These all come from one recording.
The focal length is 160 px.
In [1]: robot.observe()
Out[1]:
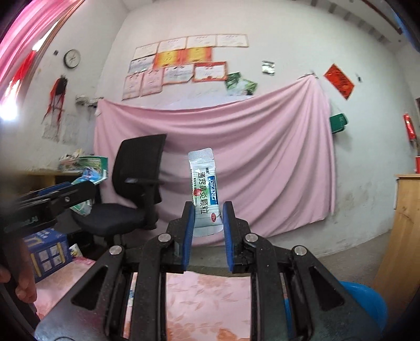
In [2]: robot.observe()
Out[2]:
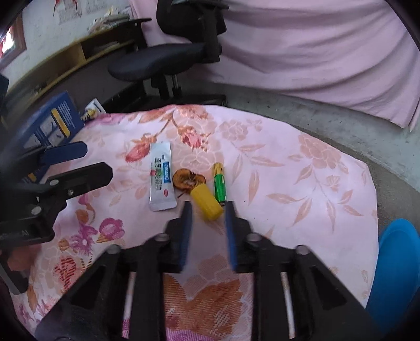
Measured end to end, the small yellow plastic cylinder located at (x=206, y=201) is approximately 3.3 cm.
